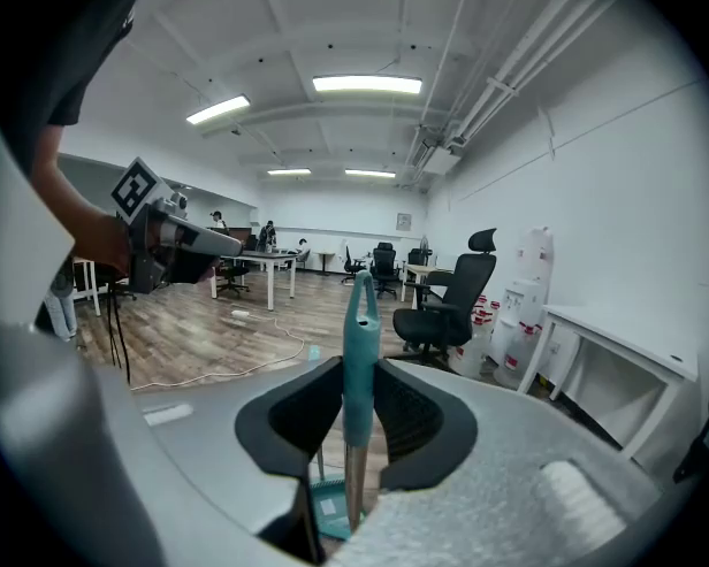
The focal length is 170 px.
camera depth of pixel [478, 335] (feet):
4
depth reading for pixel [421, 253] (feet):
14
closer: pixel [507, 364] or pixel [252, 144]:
pixel [507, 364]
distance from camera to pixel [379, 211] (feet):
16
